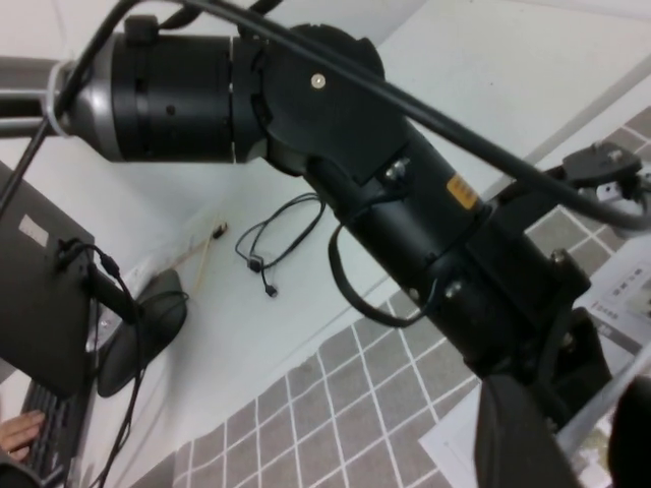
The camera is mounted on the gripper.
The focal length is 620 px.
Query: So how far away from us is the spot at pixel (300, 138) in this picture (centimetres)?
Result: I'd say 25.5 centimetres.
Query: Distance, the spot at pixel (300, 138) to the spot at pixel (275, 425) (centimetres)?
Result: Approximately 32.8 centimetres.
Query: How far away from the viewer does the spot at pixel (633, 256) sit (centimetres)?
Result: 38.7 centimetres from the camera.
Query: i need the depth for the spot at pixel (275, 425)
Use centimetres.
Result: About 52.0 centimetres from the camera.
